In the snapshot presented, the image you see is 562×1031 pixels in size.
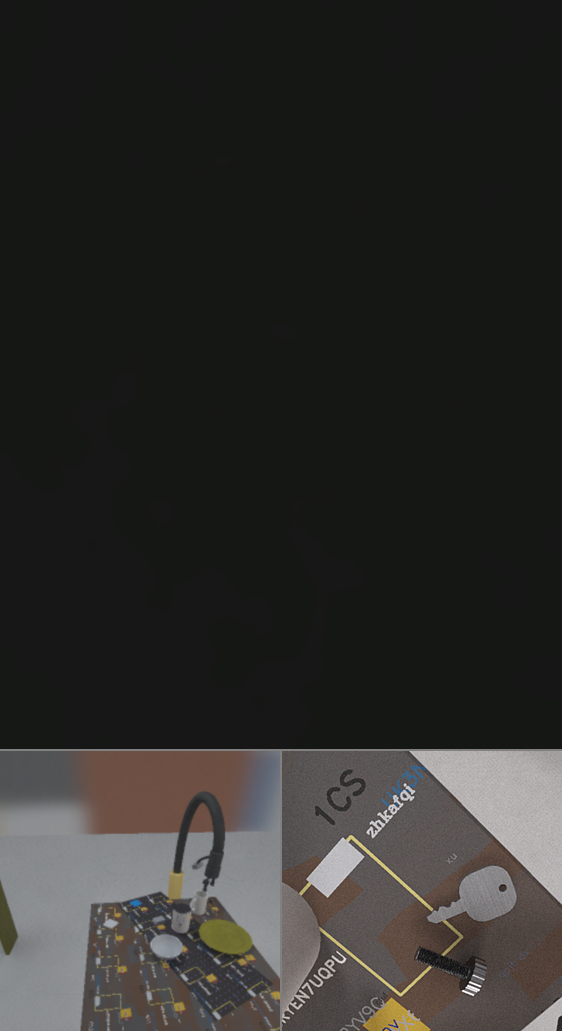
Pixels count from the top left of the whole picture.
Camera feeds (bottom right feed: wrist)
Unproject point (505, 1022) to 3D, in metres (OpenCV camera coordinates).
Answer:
(0.047, 0.074, 0.205)

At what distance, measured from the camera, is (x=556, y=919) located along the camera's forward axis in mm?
189

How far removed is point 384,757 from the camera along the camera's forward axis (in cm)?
16.9

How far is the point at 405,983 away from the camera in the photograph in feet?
0.652

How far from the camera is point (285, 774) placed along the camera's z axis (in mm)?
171

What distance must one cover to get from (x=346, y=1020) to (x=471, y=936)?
0.281ft

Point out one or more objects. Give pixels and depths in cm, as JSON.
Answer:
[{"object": "bolt", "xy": [466, 972], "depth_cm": 18.3}, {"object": "key", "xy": [480, 896], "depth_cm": 18.2}]

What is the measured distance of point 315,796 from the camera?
17.3 centimetres

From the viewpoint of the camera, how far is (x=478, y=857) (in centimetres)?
18.1

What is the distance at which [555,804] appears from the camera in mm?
1062

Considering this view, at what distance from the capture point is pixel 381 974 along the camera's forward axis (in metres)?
0.197

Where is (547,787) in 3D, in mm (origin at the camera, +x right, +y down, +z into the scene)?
(355, -293, 1050)
